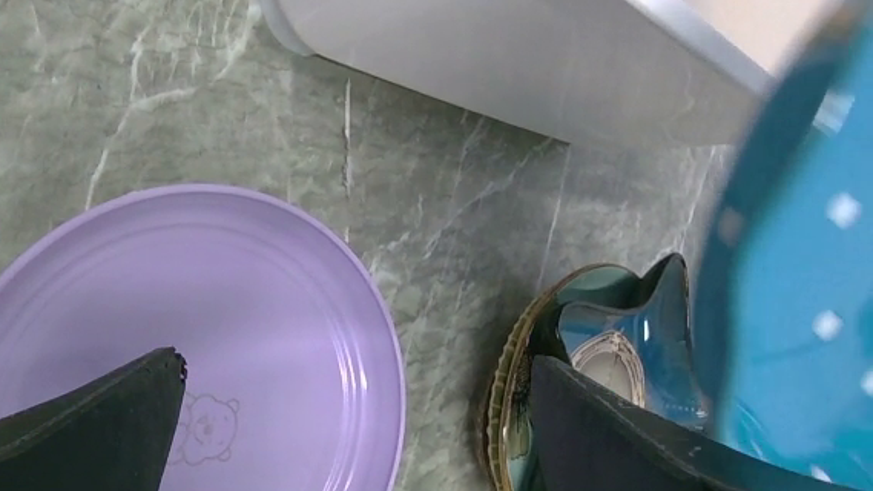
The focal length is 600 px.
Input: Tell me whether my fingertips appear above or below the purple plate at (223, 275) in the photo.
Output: below
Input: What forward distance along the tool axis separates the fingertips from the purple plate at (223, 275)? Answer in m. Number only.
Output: 0.095
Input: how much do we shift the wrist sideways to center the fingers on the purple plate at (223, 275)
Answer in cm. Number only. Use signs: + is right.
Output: -6.5
